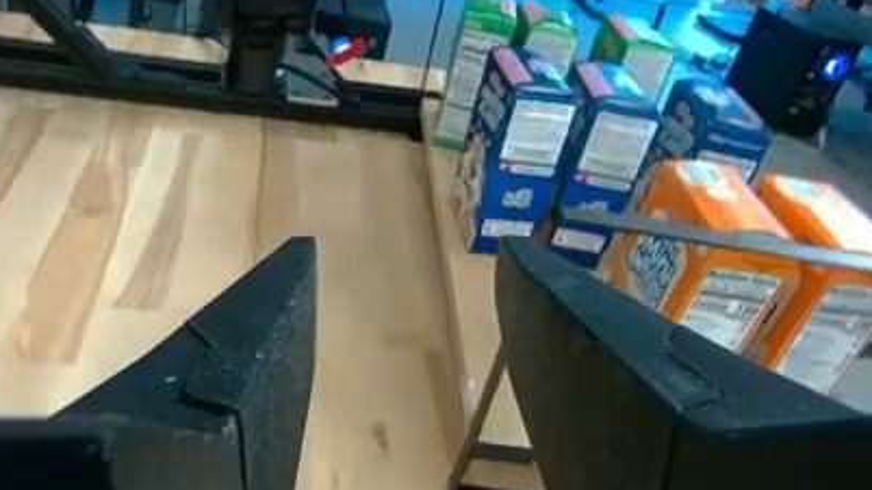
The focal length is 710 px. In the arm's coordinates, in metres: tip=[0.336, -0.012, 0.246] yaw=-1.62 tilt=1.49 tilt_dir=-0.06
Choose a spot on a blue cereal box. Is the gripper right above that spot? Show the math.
Blue cereal box: pixel (714, 129)
Going straight down, the gripper lands: below the picture
Offset right in the picture ~ 0.228 m
Offset up in the picture ~ 0.314 m
Picture right, in the arm's axes = (cos(yaw), sin(yaw)) = (cos(-1.62), sin(-1.62)) = (-0.049, -0.999)
Picture up, in the arm's axes = (-sin(yaw), cos(yaw)) = (0.999, -0.049)
Move = offset right * picture right + offset up * picture up = 0.228 * (-0.049, -0.999) + 0.314 * (0.999, -0.049) = (0.303, -0.243) m
Target = tip + move = (0.336, -0.012) + (0.303, -0.243) = (0.639, -0.255) m
Length of the move = sqrt(0.303**2 + (-0.243)**2) = 0.388 m
Lined up (within 0.02 m)? 0.388 >= 0.02, so no
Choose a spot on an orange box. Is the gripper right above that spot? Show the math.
Orange box: pixel (714, 287)
Going straight down, the gripper lands: below the picture
Offset right in the picture ~ 0.175 m
Offset up in the picture ~ 0.179 m
Picture right, in the arm's axes = (cos(yaw), sin(yaw)) = (cos(-1.62), sin(-1.62)) = (-0.049, -0.999)
Picture up, in the arm's axes = (-sin(yaw), cos(yaw)) = (0.999, -0.049)
Move = offset right * picture right + offset up * picture up = 0.175 * (-0.049, -0.999) + 0.179 * (0.999, -0.049) = (0.170, -0.184) m
Target = tip + move = (0.336, -0.012) + (0.170, -0.184) = (0.506, -0.196) m
Length of the move = sqrt(0.170**2 + (-0.184)**2) = 0.251 m
Lined up (within 0.02 m)? 0.251 >= 0.02, so no
